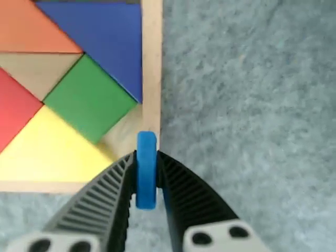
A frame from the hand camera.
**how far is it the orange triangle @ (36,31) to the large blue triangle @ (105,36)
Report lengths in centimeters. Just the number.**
3

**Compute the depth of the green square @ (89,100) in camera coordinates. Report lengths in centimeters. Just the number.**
12

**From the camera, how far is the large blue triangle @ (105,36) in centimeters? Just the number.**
11

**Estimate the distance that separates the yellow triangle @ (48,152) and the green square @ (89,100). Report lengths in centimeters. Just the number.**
4

